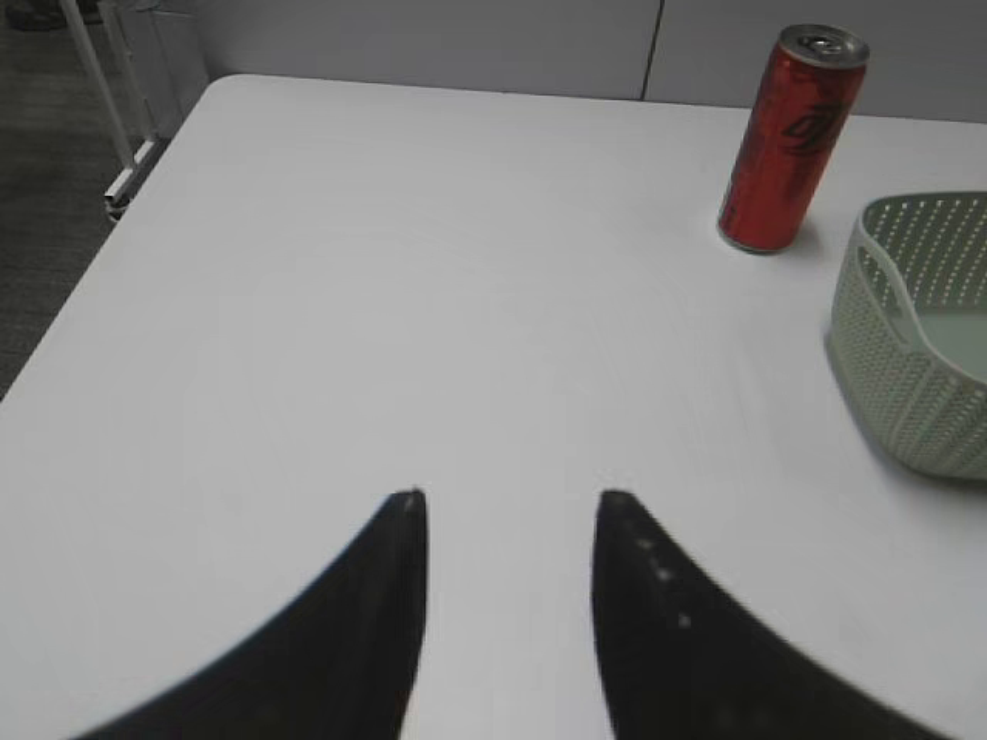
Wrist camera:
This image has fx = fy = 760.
With respect to the fingers, the basket seen at x=919, y=386 is located on the right.
Along the tool axis, the basket seen at x=919, y=386 sits beyond the tool tip by 260 mm.
